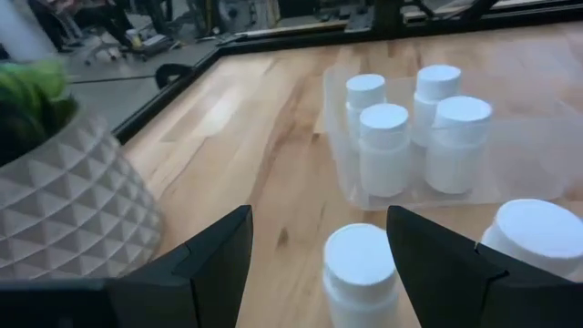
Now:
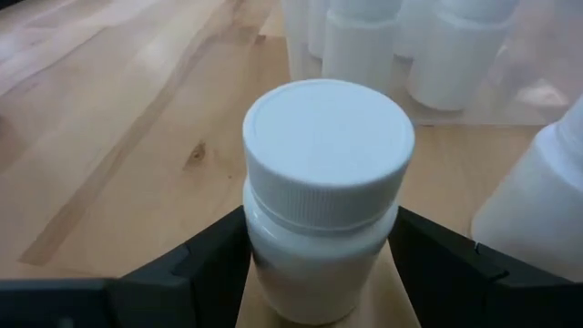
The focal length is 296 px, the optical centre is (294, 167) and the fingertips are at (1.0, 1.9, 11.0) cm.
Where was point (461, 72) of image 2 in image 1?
[459, 171]
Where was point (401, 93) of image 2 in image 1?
[419, 180]
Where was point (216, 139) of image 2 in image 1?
[294, 226]
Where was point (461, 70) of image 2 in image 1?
[459, 170]
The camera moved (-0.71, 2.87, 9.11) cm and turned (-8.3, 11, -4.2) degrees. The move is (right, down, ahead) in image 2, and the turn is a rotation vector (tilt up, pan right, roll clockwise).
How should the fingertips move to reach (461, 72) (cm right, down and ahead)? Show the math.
Match in image 1: (459, 171)
Lens distortion: small
Corrected for the turn = (459, 171) rotated by (8.3, -11, 4.2) degrees = (392, 138)
Shift in x = 392 − 461 = -69 px
Pixels from centre = 392 − 294 = 98 px
Depth = (focal length × move right − pixels from centre × move ahead) / shift = (296 × (-0.71) − 98 × 9.11) / (-69) = (-210.16 − 892.78) / (-69) = -1102.94 / (-69) = 16.0 cm
Right of the camera ≈ 9.2 cm
Down from the camera ≈ -5.2 cm
Offset = (right, down, depth) − fingertips = (9.2, -5.2, 16.0) − (1.0, 1.9, 11.0) = (8.2, -7.1, 5.0) cm
Would the fingertips close on that exact spot? no
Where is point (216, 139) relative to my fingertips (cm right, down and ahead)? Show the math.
Match in image 1: (294, 226)
Lens distortion: small
Corrected for the turn = (294, 226) rotated by (8.3, -11, 4.2) degrees = (234, 181)
Shift in y = 181 − 139 = 42 px
Pixels from centre = 181 − 167 = 14 px
Depth = (focal length × move down − pixels from centre × move ahead) / shift = (296 × 2.87 − 14 × 9.11) / 42 = (849.52 − 127.54) / 42 = 721.98 / 42 = 17.2 cm
Right of the camera = (x − centre x) × depth / focal length = (216 − 294) × 17.2 / 296 = -4.5 cm
Down from the camera = (y − centre y) × depth / focal length = (139 − 167) × 17.2 / 296 = -1.6 cm
Offset = (right, down, depth) − fingertips = (-4.5, -1.6, 17.2) − (1.0, 1.9, 11.0) = (-5.5, -3.5, 6.2) cm
Would the fingertips close on that exact spot? no
